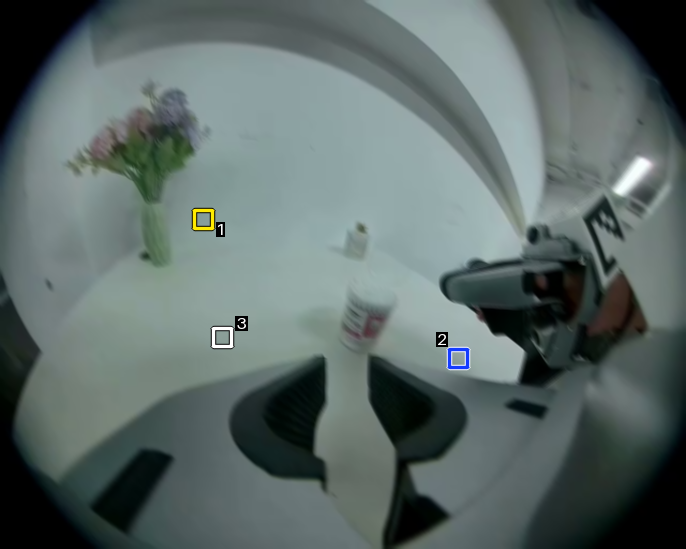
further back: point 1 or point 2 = point 1
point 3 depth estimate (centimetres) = 16.8
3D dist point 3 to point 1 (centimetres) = 38.3
